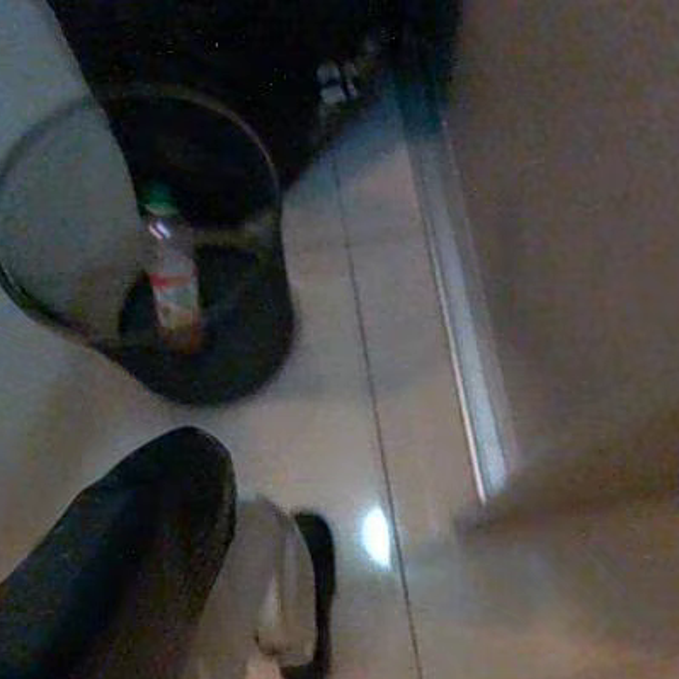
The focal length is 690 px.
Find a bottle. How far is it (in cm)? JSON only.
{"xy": [172, 264], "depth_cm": 72.2}
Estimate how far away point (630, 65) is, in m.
0.389
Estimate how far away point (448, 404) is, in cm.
77.9
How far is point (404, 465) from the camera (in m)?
0.754
